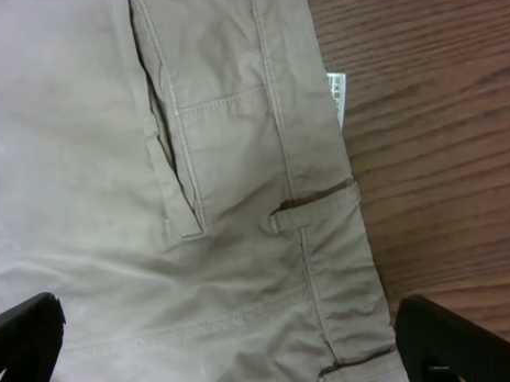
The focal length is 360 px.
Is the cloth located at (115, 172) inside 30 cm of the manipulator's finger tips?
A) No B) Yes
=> B) Yes
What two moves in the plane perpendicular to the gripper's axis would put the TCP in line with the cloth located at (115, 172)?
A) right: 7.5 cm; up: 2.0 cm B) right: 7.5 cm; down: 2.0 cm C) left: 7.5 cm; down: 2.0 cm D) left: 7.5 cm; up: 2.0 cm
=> C) left: 7.5 cm; down: 2.0 cm
